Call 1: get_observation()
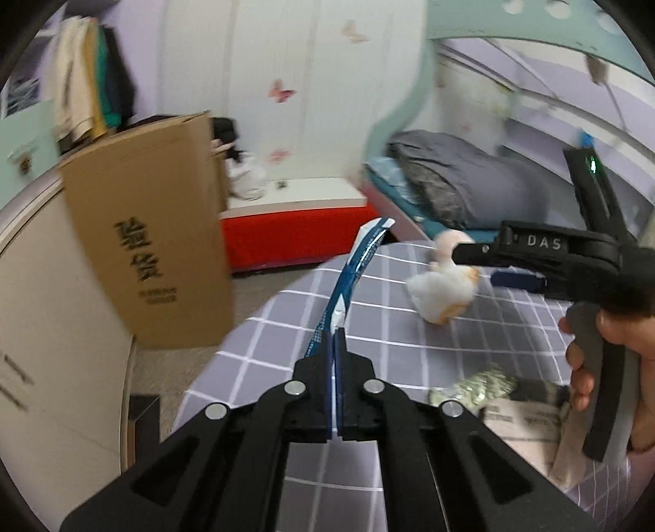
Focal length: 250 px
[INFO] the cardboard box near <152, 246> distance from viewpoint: 581 mm
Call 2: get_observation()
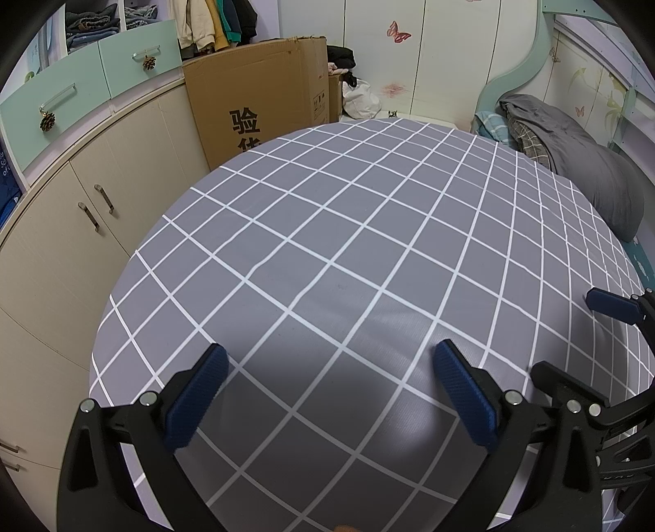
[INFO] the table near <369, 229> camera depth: 160 mm
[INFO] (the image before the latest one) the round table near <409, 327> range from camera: 203 mm
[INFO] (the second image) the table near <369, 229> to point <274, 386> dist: 109 mm
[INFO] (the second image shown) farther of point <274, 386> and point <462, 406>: Point <274, 386>
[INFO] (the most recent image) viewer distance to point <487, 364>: 104 mm
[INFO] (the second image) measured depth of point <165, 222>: 172 mm
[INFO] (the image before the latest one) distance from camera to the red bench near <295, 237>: 1125 mm
